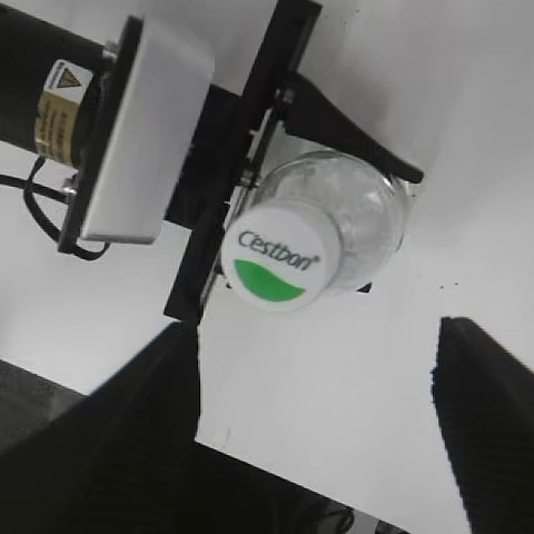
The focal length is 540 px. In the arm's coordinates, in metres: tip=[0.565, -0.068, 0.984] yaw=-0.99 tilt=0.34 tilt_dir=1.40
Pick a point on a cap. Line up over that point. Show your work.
Cap: at (279, 255)
Spot straight below the gripper: (377, 261)
Offset right in the picture ≈ -0.019 m
Offset up in the picture ≈ 0.016 m
Picture right, in the arm's axes = (cos(yaw), sin(yaw)) = (cos(-0.99), sin(-0.99)) = (0.549, -0.836)
Picture up, in the arm's axes = (-sin(yaw), cos(yaw)) = (0.836, 0.549)
Move = offset right × picture right + offset up × picture up = -0.019 × (0.549, -0.836) + 0.016 × (0.836, 0.549) = (0.003, 0.025) m
New position = tip + move = (0.565, -0.068) + (0.003, 0.025) = (0.568, -0.043) m
Length of the move = √(0.003² + 0.025²) = 0.025 m
Lined up to begin with (within 0.02 m)? 0.025 ≥ 0.02, so no
